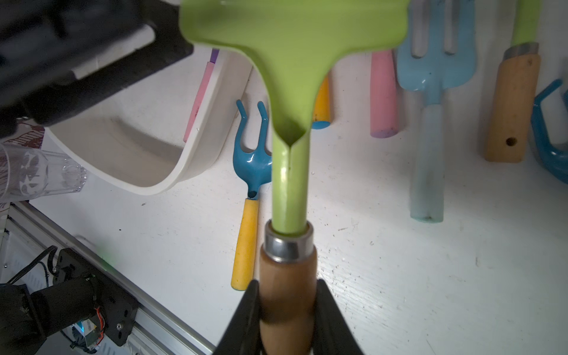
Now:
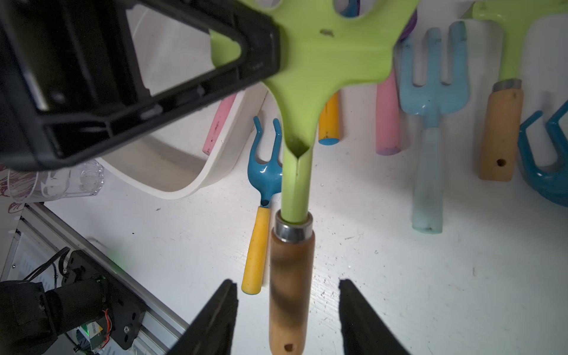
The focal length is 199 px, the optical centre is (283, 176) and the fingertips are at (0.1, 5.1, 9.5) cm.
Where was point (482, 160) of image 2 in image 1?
[489, 139]
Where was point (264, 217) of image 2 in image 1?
[252, 210]
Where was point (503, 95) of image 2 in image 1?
[517, 62]
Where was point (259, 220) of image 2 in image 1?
[246, 213]
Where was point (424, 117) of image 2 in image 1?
[425, 93]
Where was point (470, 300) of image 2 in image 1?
[472, 291]
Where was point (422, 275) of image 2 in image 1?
[421, 266]
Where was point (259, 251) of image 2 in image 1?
[248, 246]
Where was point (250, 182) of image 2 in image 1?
[236, 173]
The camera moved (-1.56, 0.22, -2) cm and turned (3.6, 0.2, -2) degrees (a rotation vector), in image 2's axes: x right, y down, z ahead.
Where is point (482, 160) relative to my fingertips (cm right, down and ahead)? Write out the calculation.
Match in image 1: (489, 139)
Lens distortion: small
Corrected for the turn = (489, 139) rotated by (-3.6, -0.2, 2) degrees = (487, 159)
Parallax in x = 487 - 482 = 5 px, too small to triangulate
Depth by eye ≈ 19.5 cm
Right of the camera ≈ 19.6 cm
Down from the camera ≈ -1.4 cm
Offset = (right, down, depth) - fingertips = (19.6, -1.4, 19.5) - (0.1, 5.1, 9.5) = (19.5, -6.5, 10.0) cm
Between the fingers? no
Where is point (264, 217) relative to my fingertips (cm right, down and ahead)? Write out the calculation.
Match in image 1: (252, 210)
Lens distortion: small
Corrected for the turn = (252, 210) rotated by (-3.6, -0.2, 2) degrees = (249, 222)
Parallax in x = 249 - 264 = -15 px
Pixels from centre = 249 - 283 = -34 px
Depth = (focal length * move right - pixels from centre * move ahead) / parallax = (199 * (-1.56) - (-34) * (-2)) / (-15) = (-310.44 - 68) / (-15) = -378.44 / (-15) = 25.2 cm
Right of the camera ≈ -2.3 cm
Down from the camera ≈ 4.9 cm
Offset = (right, down, depth) - fingertips = (-2.3, 4.9, 25.2) - (0.1, 5.1, 9.5) = (-2.4, -0.2, 15.7) cm
Between the fingers? no
